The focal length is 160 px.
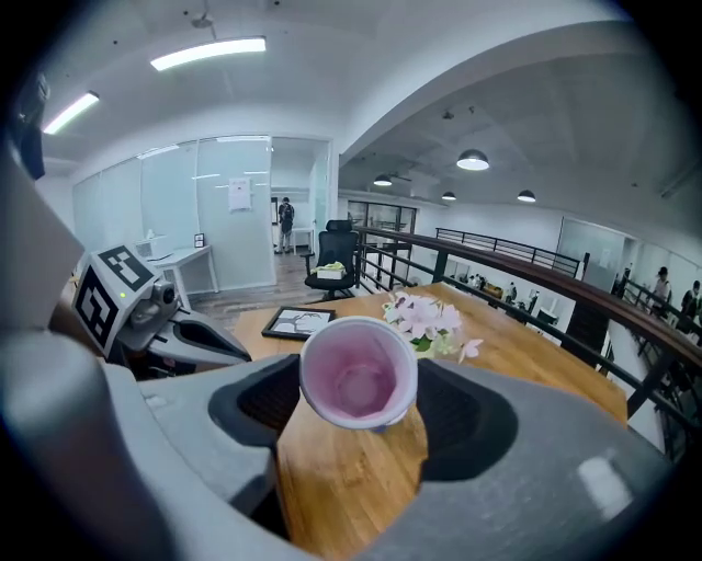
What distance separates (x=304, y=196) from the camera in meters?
4.305

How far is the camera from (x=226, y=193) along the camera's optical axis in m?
1.958

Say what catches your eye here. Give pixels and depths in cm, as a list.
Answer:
- red cup (359, 375): 10.2 cm

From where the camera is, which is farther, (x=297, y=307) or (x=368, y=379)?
(x=297, y=307)

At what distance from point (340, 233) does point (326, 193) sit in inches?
40.99

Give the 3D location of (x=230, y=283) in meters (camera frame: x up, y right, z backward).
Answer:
(-0.105, -2.033, -2.398)

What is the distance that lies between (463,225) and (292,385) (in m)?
6.919

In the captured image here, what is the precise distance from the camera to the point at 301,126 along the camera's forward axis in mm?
1984

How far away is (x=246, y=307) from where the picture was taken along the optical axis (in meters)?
1.965

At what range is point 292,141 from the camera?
2.204 metres

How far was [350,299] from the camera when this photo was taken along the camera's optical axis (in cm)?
68.3

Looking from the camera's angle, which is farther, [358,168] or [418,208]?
[418,208]

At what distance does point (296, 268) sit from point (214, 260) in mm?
1642

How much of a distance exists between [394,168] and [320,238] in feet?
13.954

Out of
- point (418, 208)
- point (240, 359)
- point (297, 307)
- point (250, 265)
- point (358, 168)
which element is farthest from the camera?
point (418, 208)

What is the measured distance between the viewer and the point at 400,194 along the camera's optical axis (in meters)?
5.311

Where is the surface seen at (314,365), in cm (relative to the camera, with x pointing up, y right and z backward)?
(-5.5, -2.4, -9.5)

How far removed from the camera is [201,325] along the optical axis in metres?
0.155
